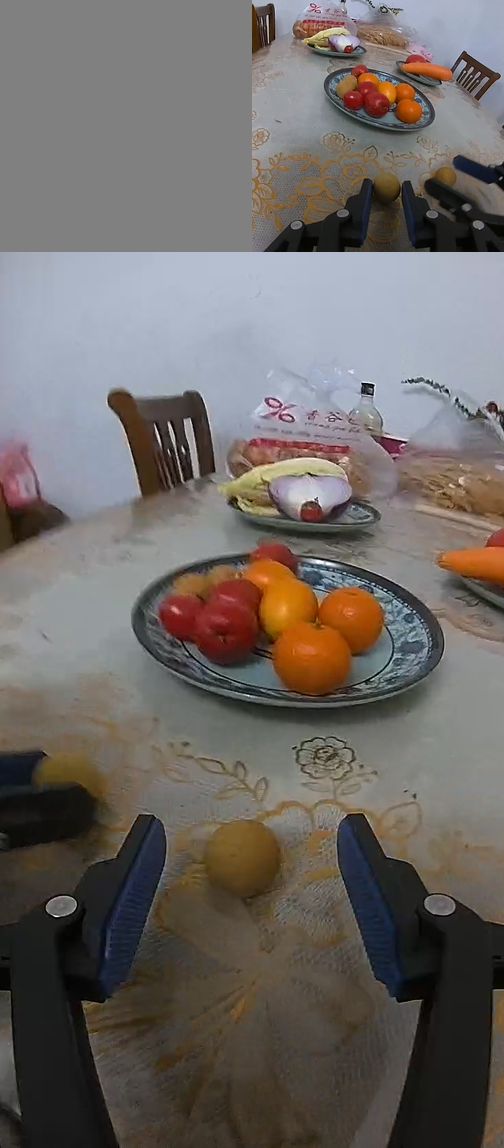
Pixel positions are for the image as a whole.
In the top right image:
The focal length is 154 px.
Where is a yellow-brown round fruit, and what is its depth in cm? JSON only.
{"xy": [386, 187], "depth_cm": 11.3}
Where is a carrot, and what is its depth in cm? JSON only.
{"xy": [426, 71], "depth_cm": 36.0}
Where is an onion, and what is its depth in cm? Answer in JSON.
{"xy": [343, 42], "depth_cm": 31.1}
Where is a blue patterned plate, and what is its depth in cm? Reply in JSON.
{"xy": [418, 124], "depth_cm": 20.2}
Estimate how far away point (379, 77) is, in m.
0.278
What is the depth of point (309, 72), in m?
0.241
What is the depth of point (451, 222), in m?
0.069
